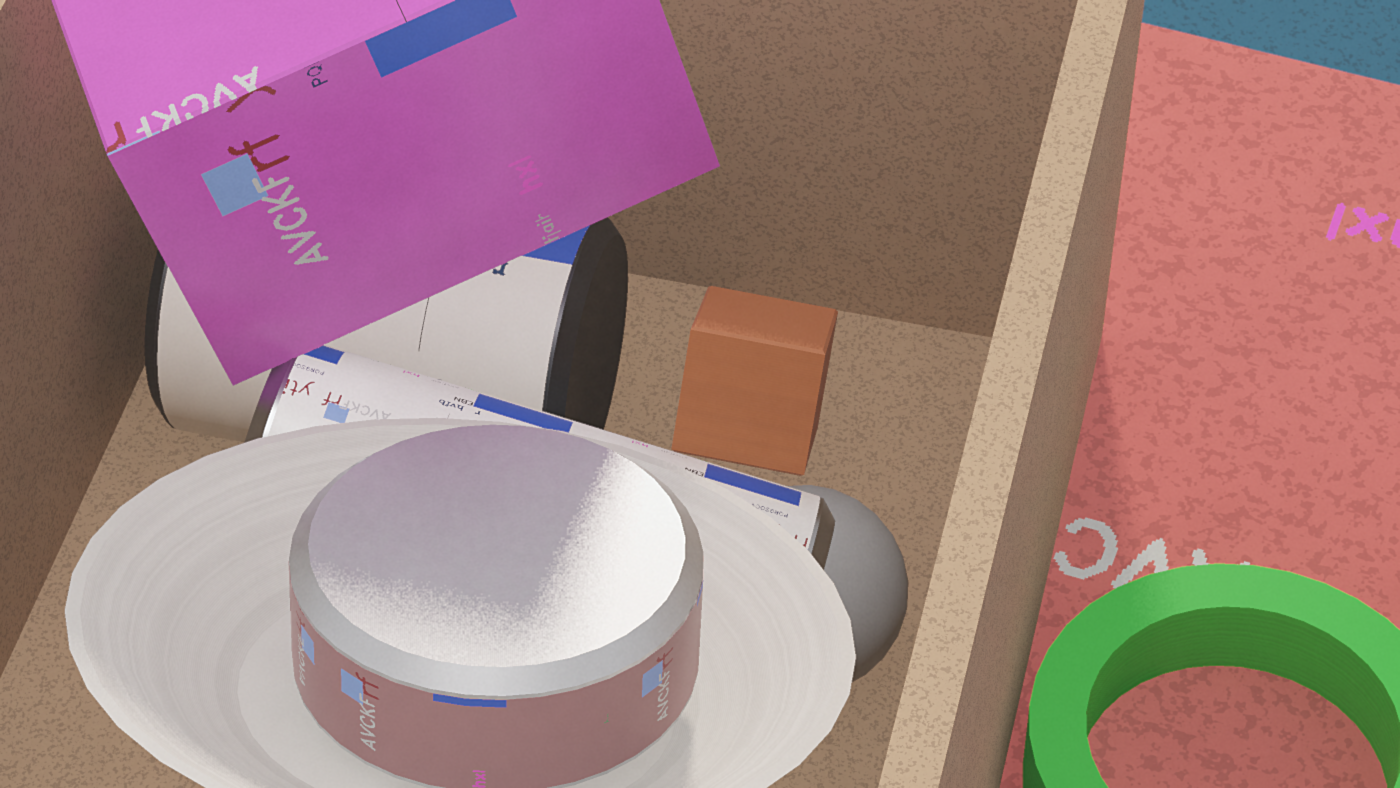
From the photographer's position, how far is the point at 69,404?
926mm

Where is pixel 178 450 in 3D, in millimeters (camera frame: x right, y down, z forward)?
(-138, 15, 962)

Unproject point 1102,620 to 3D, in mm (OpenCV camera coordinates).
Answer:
(99, 56, 898)

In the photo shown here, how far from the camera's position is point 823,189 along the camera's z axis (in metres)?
0.963

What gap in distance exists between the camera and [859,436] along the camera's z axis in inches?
38.02

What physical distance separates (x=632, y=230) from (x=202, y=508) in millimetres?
230

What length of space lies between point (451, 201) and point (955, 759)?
18.4cm

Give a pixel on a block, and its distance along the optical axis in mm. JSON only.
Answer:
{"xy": [754, 380], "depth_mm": 838}

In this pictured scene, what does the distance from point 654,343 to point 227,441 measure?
0.118 meters

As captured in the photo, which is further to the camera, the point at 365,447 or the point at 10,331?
the point at 10,331

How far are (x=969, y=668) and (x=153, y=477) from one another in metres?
0.314

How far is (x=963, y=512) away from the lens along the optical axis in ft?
2.397

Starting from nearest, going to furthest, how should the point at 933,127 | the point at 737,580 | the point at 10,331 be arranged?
the point at 737,580, the point at 10,331, the point at 933,127

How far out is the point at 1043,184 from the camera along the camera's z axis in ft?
2.601

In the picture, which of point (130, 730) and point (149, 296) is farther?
point (149, 296)

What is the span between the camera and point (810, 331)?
84.5 centimetres

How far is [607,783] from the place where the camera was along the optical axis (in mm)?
744

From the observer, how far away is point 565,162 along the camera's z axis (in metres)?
0.820
